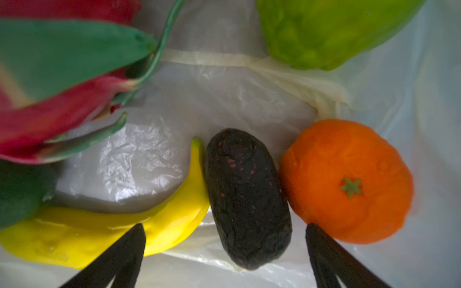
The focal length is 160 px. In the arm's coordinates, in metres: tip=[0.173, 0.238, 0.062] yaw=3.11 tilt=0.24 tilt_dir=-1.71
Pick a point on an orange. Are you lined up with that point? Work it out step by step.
Orange: at (349, 182)
Spot straight below the gripper: (223, 227)
Gap right in the image ~ 0.068 m
Gap up in the image ~ 0.030 m
Image right, in the arm's axes = (cos(yaw), sin(yaw)) = (cos(3.11), sin(3.11)) = (-1.000, 0.032)
Image up, in the arm's axes = (-sin(yaw), cos(yaw)) = (-0.032, -1.000)
Move = gap right * image right + gap up * image up = 0.068 * (-1.000, 0.032) + 0.030 * (-0.032, -1.000) = (-0.069, -0.028) m
Goal = tip + move = (0.173, 0.238) + (-0.069, -0.028) = (0.104, 0.210) m
Length of the move = sqrt((-0.069)**2 + (-0.028)**2) = 0.074 m
Lined up (within 0.02 m)? 0.074 >= 0.02, so no
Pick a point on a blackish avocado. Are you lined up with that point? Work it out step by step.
Blackish avocado: at (246, 199)
Spot straight below the gripper: (223, 227)
Gap right in the image ~ 0.013 m
Gap up in the image ~ 0.017 m
Image right, in the arm's axes = (cos(yaw), sin(yaw)) = (cos(3.11), sin(3.11)) = (-1.000, 0.032)
Image up, in the arm's axes = (-sin(yaw), cos(yaw)) = (-0.032, -1.000)
Move = gap right * image right + gap up * image up = 0.013 * (-1.000, 0.032) + 0.017 * (-0.032, -1.000) = (-0.014, -0.017) m
Goal = tip + move = (0.173, 0.238) + (-0.014, -0.017) = (0.159, 0.221) m
Length of the move = sqrt((-0.014)**2 + (-0.017)**2) = 0.022 m
Lined up (within 0.02 m)? 0.022 >= 0.02, so no
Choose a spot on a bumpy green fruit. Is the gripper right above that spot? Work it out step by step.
Bumpy green fruit: at (324, 32)
Spot straight below the gripper: (223, 227)
Gap right in the image ~ 0.045 m
Gap up in the image ~ 0.097 m
Image right, in the arm's axes = (cos(yaw), sin(yaw)) = (cos(3.11), sin(3.11)) = (-1.000, 0.032)
Image up, in the arm's axes = (-sin(yaw), cos(yaw)) = (-0.032, -1.000)
Move = gap right * image right + gap up * image up = 0.045 * (-1.000, 0.032) + 0.097 * (-0.032, -1.000) = (-0.048, -0.096) m
Goal = tip + move = (0.173, 0.238) + (-0.048, -0.096) = (0.125, 0.142) m
Length of the move = sqrt((-0.048)**2 + (-0.096)**2) = 0.107 m
Lined up (within 0.02 m)? 0.107 >= 0.02, so no
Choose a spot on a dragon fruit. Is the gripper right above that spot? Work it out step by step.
Dragon fruit: at (50, 119)
Spot straight below the gripper: (223, 227)
Gap right in the image ~ -0.069 m
Gap up in the image ~ 0.063 m
Image right, in the arm's axes = (cos(yaw), sin(yaw)) = (cos(3.11), sin(3.11)) = (-1.000, 0.032)
Image up, in the arm's axes = (-sin(yaw), cos(yaw)) = (-0.032, -1.000)
Move = gap right * image right + gap up * image up = -0.069 * (-1.000, 0.032) + 0.063 * (-0.032, -1.000) = (0.067, -0.065) m
Goal = tip + move = (0.173, 0.238) + (0.067, -0.065) = (0.240, 0.173) m
Length of the move = sqrt(0.067**2 + (-0.065)**2) = 0.093 m
Lined up (within 0.02 m)? 0.093 >= 0.02, so no
